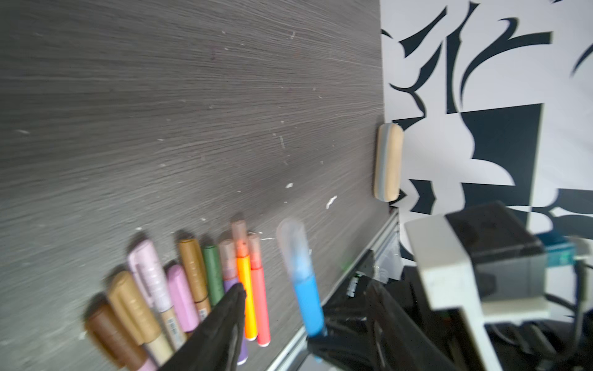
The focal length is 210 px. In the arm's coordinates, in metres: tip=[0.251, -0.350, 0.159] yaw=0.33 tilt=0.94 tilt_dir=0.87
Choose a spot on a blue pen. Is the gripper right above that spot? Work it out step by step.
Blue pen: pixel (299, 254)
Where the gripper would land: (178, 234)
Offset right in the image: about 0.020 m
Offset up in the image: about 0.008 m (measured parallel to the ground, though from here the point appears below the landing spot)
Image right, in the arm's axes = (cos(yaw), sin(yaw)) = (cos(0.33), sin(0.33)) = (0.946, 0.324)
Image up, in the arm's axes = (-sin(yaw), cos(yaw)) = (-0.324, 0.946)
Move = offset right * image right + offset up * image up = 0.020 * (0.946, 0.324) + 0.008 * (-0.324, 0.946) = (0.016, 0.014) m
Goal = tip + move = (0.251, -0.350) + (0.016, 0.014) = (0.267, -0.336) m
Length of the move = sqrt(0.016^2 + 0.014^2) = 0.021 m
Lined up (within 0.02 m)? 0.021 >= 0.02, so no
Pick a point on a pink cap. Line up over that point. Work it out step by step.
Pink cap: pixel (143, 260)
Where the gripper would land: (178, 234)
Offset right in the image: about -0.029 m
Offset up in the image: about -0.011 m
Image right, in the arm's axes = (cos(yaw), sin(yaw)) = (cos(0.33), sin(0.33)) = (0.946, 0.324)
Image up, in the arm's axes = (-sin(yaw), cos(yaw)) = (-0.324, 0.946)
Move = offset right * image right + offset up * image up = -0.029 * (0.946, 0.324) + (-0.011) * (-0.324, 0.946) = (-0.024, -0.020) m
Goal = tip + move = (0.251, -0.350) + (-0.024, -0.020) = (0.227, -0.370) m
Length of the move = sqrt((-0.024)^2 + (-0.020)^2) = 0.031 m
Lined up to begin with (within 0.02 m)? 0.031 >= 0.02, so no
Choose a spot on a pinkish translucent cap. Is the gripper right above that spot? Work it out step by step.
Pinkish translucent cap: pixel (227, 245)
Where the gripper would land: (178, 234)
Offset right in the image: about 0.040 m
Offset up in the image: about -0.018 m
Image right, in the arm's axes = (cos(yaw), sin(yaw)) = (cos(0.33), sin(0.33)) = (0.946, 0.324)
Image up, in the arm's axes = (-sin(yaw), cos(yaw)) = (-0.324, 0.946)
Move = offset right * image right + offset up * image up = 0.040 * (0.946, 0.324) + (-0.018) * (-0.324, 0.946) = (0.044, -0.004) m
Goal = tip + move = (0.251, -0.350) + (0.044, -0.004) = (0.295, -0.354) m
Length of the move = sqrt(0.044^2 + (-0.004)^2) = 0.044 m
Lined up (within 0.02 m)? 0.044 >= 0.02, so no
